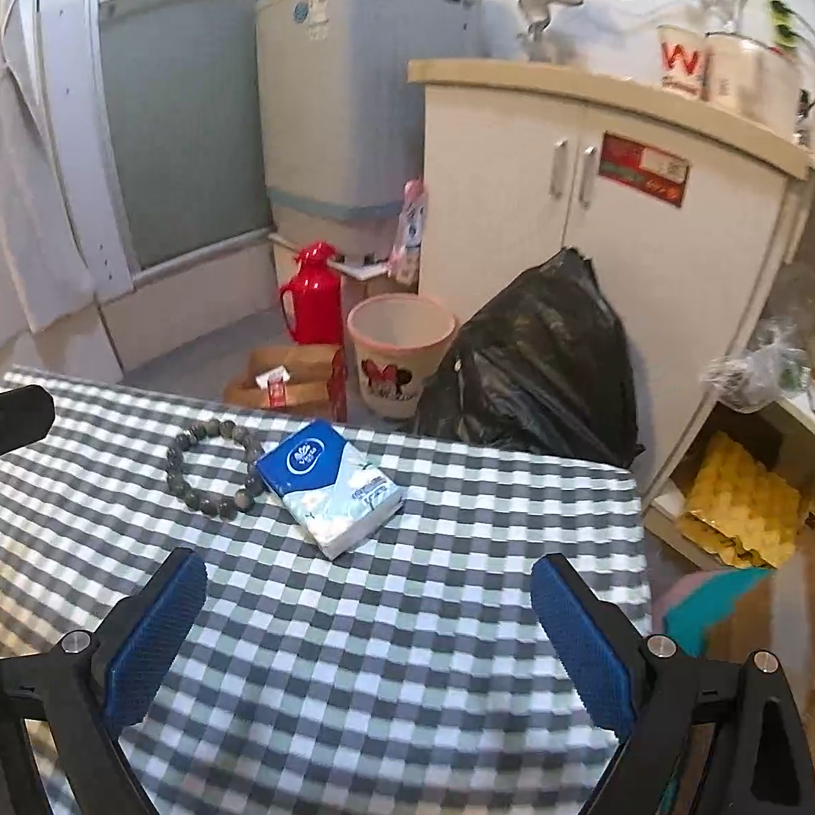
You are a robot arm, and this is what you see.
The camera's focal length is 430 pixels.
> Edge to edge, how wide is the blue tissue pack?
5.2 centimetres
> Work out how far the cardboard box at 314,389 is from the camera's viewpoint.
73.7 centimetres
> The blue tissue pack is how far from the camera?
22.4 centimetres
